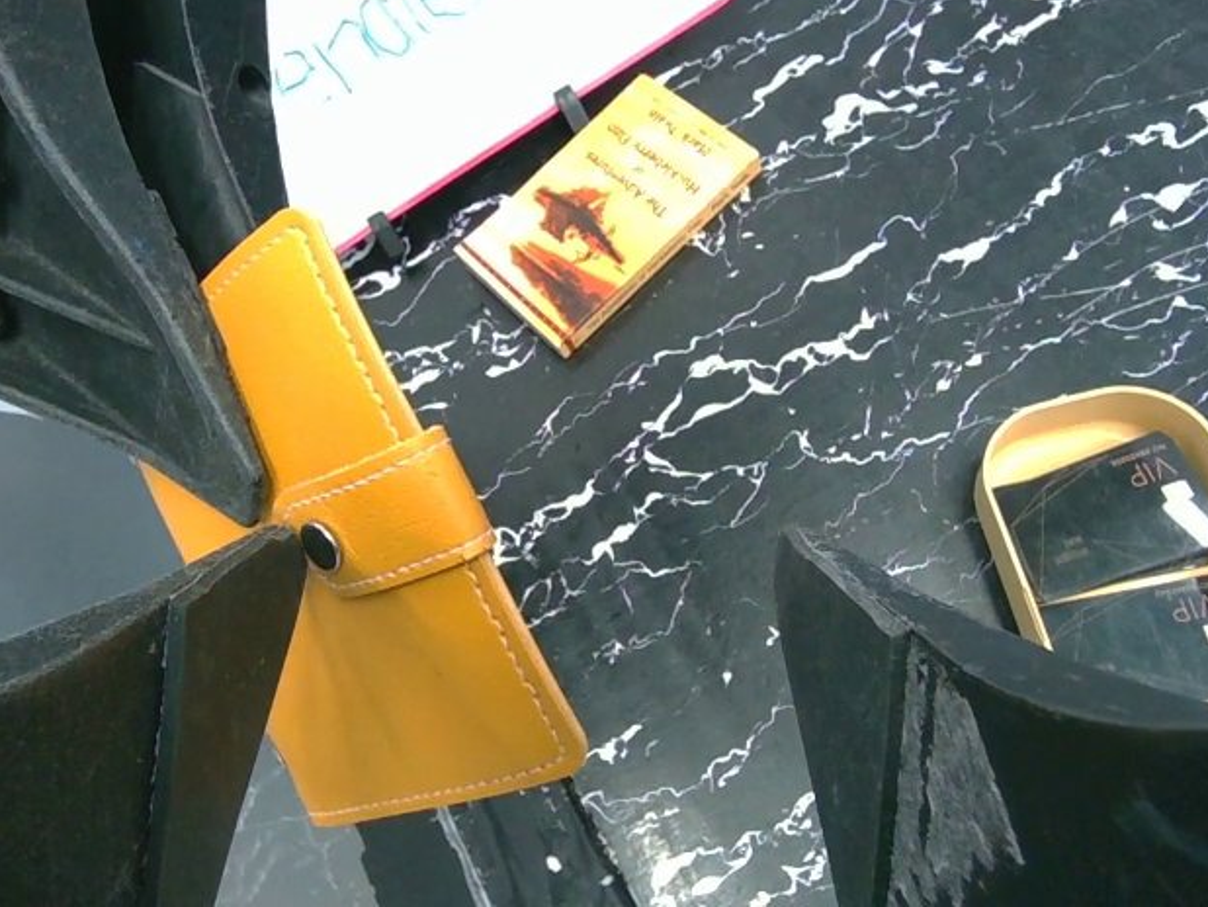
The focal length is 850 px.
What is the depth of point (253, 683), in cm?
12.6
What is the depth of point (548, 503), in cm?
50.2
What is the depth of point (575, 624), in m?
0.472
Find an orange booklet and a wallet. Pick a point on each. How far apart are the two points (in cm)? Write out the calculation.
Orange booklet: pixel (651, 169), depth ≈ 53.8 cm
Wallet: pixel (421, 720), depth ≈ 14.8 cm
Gap across the image ≈ 23.7 cm
Depth gap = 53.8 − 14.8 = 39.0 cm
Straight-line distance = √(gap across the image² + depth gap²) = √(23.7² + 39.0²) = 45.6 cm
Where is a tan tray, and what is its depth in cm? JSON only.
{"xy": [1072, 427], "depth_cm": 41.0}
